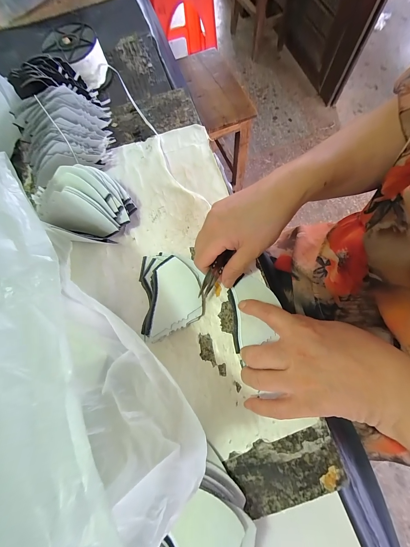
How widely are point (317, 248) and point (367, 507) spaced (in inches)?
15.01

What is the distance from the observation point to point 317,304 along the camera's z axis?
0.343m

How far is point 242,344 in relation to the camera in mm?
272

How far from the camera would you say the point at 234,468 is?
0.238 m

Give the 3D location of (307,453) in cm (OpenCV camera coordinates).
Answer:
(10.5, 18.4, 23.8)

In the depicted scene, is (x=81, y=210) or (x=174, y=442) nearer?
(x=174, y=442)

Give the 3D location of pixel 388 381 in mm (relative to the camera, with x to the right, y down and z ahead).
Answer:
(138, 81, 176)

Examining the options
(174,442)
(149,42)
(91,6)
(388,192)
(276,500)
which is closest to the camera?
(174,442)

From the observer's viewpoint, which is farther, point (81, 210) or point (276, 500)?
point (81, 210)

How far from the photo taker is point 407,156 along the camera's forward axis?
0.236 metres

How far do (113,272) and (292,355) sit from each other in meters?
0.234

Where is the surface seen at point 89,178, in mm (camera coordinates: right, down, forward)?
(-143, -117, 287)

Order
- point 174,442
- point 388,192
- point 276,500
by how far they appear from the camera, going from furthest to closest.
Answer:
point 388,192 > point 276,500 > point 174,442

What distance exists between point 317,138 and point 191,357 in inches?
58.74

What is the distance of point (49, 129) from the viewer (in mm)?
300

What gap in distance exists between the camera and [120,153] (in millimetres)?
373

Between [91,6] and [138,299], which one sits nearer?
[138,299]

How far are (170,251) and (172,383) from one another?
0.180 meters

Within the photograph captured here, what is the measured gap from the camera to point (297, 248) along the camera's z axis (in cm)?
42.1

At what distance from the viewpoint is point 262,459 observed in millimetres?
238

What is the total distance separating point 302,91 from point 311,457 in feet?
5.768

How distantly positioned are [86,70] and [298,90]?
1434mm

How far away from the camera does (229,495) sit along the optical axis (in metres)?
0.215
